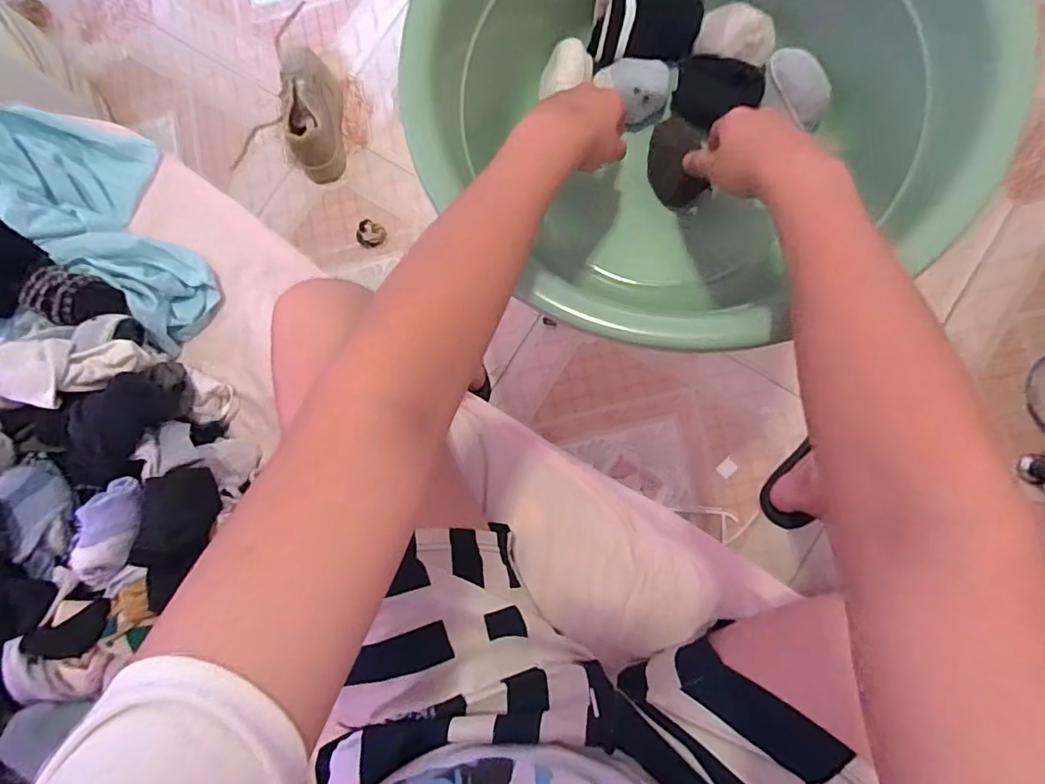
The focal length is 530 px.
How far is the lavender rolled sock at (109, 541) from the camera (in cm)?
49.8
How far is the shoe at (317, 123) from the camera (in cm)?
103.6
